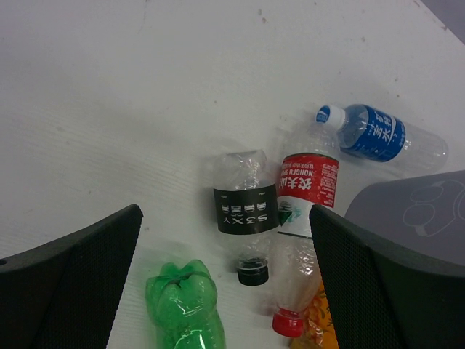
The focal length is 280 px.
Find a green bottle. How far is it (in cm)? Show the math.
Pixel: (185, 306)
Edges: (149, 314), (216, 302)
Size in pixels = √((216 − 149)² + (314 − 302)²) = 68 px
Actual size ≈ 5.4 cm
Depth = focal length × actual size ÷ size in pixels = 280 × 5.4 ÷ 68 = 22.2 cm
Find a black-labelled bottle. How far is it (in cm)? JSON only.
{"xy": [246, 211], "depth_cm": 25.9}
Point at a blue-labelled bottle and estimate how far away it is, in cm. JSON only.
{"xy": [377, 134], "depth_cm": 34.0}
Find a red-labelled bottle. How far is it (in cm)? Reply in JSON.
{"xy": [306, 190], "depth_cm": 29.0}
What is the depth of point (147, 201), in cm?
27.6
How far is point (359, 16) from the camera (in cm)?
43.0
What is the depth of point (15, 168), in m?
0.232
